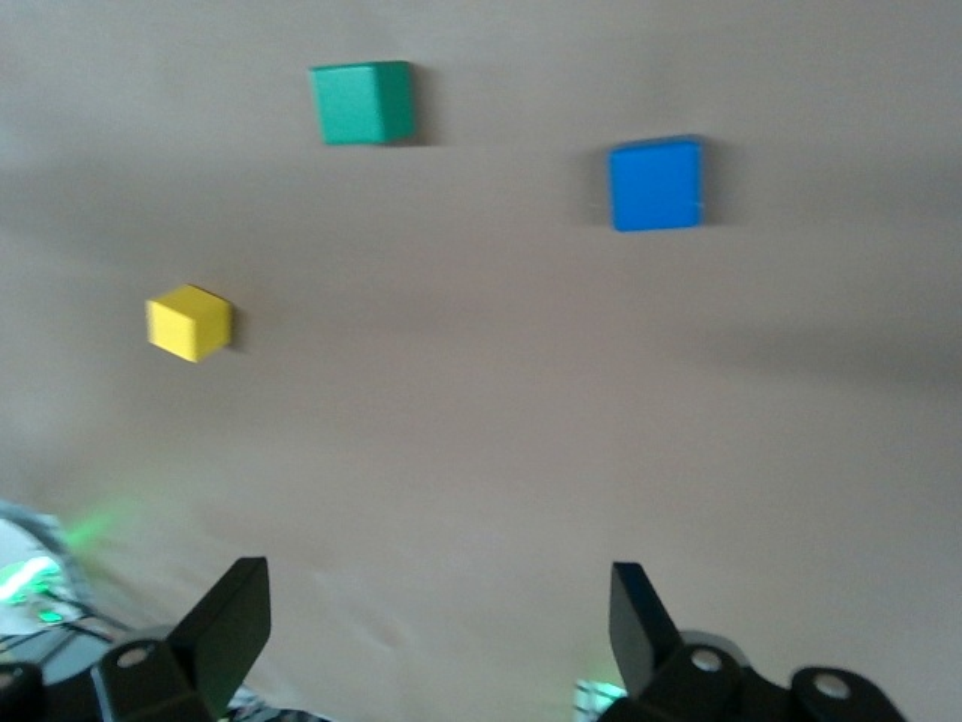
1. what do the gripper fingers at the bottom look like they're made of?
they look like black plastic or painted metal, with metal fasteners.
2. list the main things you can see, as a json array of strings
["green cube", "blue cube", "yellow cube", "black gripper fingers", "green light", "dark wires", "grayish surface"]
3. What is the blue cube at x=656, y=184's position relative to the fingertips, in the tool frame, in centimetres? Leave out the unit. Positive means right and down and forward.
(11.5, -14.5, 20.1)
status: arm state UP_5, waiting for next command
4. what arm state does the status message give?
UP_5
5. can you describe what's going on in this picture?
a few solid-colored blocks are spread out on a plain grayish surface, seen from above. the two black fingers of an open gripper reach in from the bottom edge, and nothing is between them. there's also a green glow near some wires in the lower left.
